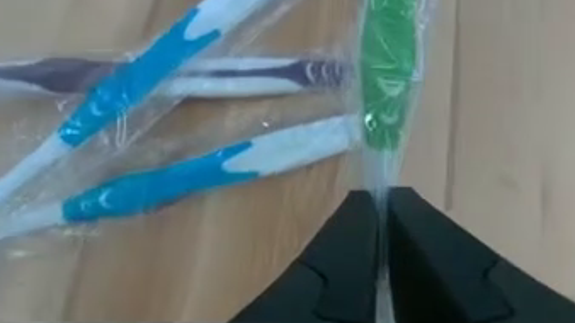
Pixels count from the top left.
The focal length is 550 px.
- Distance between the surface at 45,2 and the thin toothbrushes @ 135,84 please
Roughly is fine.
- 0.05 meters
- The thin toothbrushes @ 135,84 closer than the surface at 497,101?
1. No 2. Yes
- 2
- nearer the camera? the surface at 414,294 or the surface at 45,2
1. the surface at 45,2 2. the surface at 414,294
- 2
